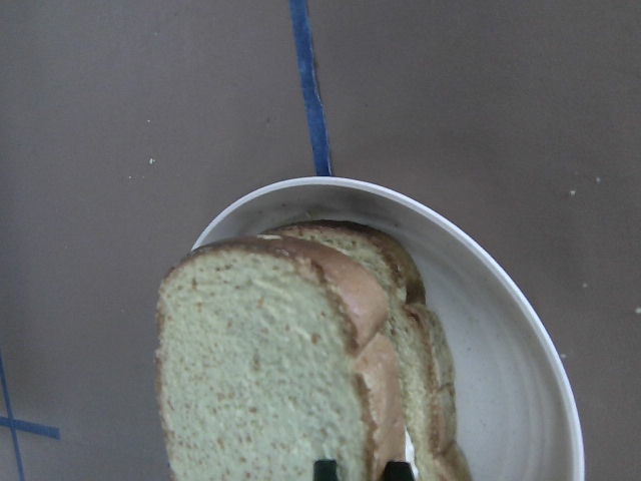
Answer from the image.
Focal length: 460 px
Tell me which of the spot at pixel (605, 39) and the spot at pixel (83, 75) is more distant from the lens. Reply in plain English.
In terms of distance to the camera, between the spot at pixel (605, 39) and the spot at pixel (83, 75) the larger belongs to the spot at pixel (83, 75).
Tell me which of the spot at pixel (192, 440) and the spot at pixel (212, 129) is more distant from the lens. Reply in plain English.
In terms of distance to the camera, between the spot at pixel (192, 440) and the spot at pixel (212, 129) the larger belongs to the spot at pixel (212, 129).
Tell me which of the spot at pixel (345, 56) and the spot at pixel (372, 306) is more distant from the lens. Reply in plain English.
In terms of distance to the camera, between the spot at pixel (345, 56) and the spot at pixel (372, 306) the larger belongs to the spot at pixel (345, 56).
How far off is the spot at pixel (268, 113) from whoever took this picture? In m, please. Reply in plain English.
The z-distance from the camera to the spot at pixel (268, 113) is 0.235 m.
